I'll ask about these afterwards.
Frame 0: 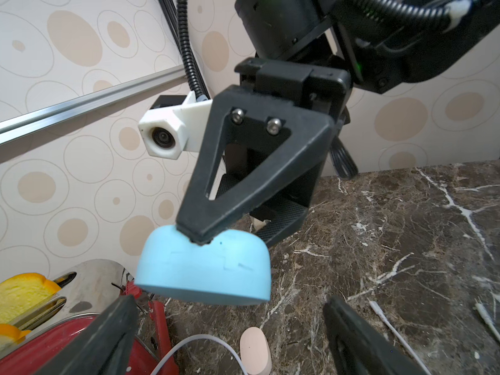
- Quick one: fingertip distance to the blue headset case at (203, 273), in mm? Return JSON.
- {"answer_mm": 27}
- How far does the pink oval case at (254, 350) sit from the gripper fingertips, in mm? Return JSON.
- {"answer_mm": 263}
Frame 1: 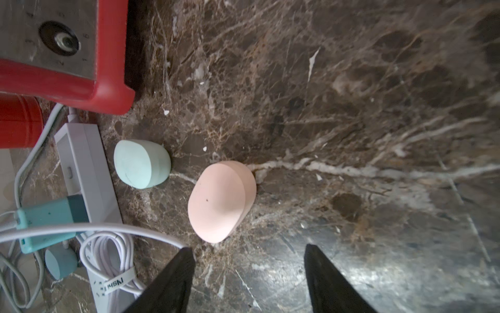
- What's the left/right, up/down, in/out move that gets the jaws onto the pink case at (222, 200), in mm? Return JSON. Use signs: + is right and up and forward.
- {"right_mm": -19, "up_mm": 10, "forward_mm": 30}
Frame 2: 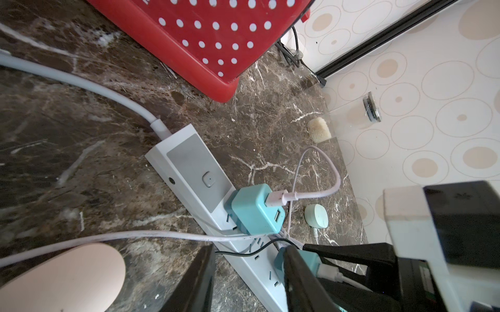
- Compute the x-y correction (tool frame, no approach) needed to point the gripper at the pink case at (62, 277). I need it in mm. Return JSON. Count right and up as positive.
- {"right_mm": -102, "up_mm": -12}
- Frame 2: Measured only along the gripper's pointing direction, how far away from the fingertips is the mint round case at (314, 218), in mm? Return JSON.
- {"answer_mm": 180}
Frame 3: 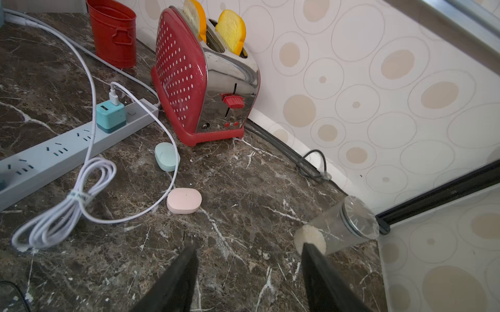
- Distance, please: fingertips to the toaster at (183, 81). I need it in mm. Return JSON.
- {"answer_mm": 333}
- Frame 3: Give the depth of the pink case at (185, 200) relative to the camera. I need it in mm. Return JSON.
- {"answer_mm": 312}
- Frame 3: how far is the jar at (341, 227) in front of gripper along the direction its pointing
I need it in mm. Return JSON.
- {"answer_mm": 149}
